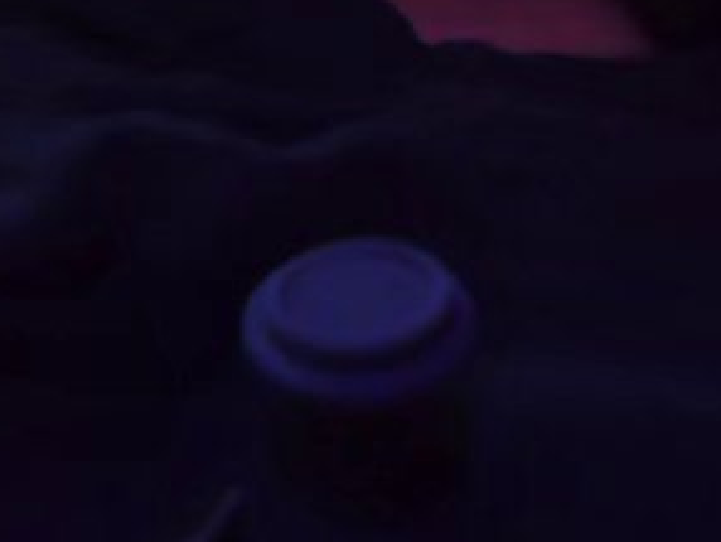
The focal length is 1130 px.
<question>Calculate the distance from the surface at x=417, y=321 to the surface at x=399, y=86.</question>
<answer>About 5.5 inches.</answer>
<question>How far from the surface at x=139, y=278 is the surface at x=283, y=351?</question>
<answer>About 2.0 inches.</answer>
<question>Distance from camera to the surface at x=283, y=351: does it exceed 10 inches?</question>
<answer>No.</answer>
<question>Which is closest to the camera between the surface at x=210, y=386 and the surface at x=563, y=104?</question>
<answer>The surface at x=210, y=386.</answer>
